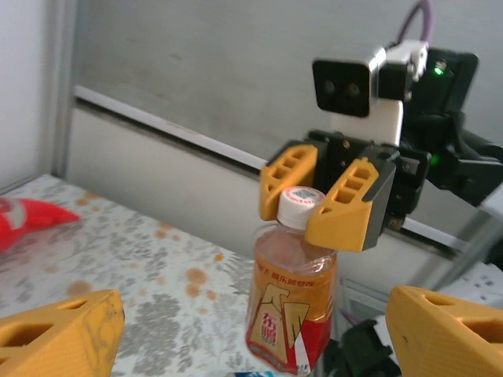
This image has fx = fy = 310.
Q1. How much further along its pointing direction must the tool tip go to reach the level of the orange-brown labelled bottle?
1: 13.1 centimetres
2: 7.8 centimetres
A1. 2

Q2. In this wrist-cam shot, is the orange-brown labelled bottle right of the fingers?
1: Yes
2: No
A2. 1

